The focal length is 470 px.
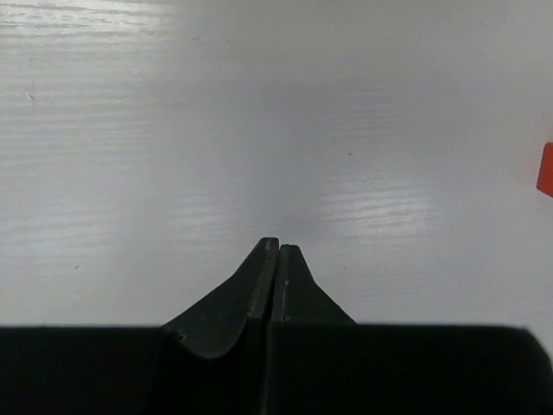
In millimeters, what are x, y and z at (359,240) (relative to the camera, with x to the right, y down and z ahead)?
(49, 19, 273)

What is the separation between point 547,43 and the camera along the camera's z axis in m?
0.24

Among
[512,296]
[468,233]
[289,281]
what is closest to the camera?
[289,281]

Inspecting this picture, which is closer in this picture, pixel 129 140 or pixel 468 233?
pixel 129 140

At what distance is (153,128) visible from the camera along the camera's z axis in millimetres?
228

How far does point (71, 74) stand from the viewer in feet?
0.70

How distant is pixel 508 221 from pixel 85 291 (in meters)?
0.25

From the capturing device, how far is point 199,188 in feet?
0.80

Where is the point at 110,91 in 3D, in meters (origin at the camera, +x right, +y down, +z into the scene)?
(-0.076, -0.053, 0.218)

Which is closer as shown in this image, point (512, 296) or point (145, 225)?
point (145, 225)

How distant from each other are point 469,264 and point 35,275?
252 millimetres

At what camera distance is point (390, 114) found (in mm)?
245

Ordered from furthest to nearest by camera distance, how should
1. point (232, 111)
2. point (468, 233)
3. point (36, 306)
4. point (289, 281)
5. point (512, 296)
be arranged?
point (512, 296) > point (468, 233) > point (36, 306) > point (232, 111) > point (289, 281)

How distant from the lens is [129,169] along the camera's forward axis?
234 mm

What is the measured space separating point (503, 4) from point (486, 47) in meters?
0.02

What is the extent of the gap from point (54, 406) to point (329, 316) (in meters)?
0.06

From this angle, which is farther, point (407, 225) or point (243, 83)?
point (407, 225)

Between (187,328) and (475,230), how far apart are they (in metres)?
0.24

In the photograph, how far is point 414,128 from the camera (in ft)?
0.82

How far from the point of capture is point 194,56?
0.22 meters

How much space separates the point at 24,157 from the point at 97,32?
0.07 m

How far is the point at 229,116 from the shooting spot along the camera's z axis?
9.13 inches

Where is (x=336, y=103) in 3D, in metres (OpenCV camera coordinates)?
(0.031, -0.053, 0.238)
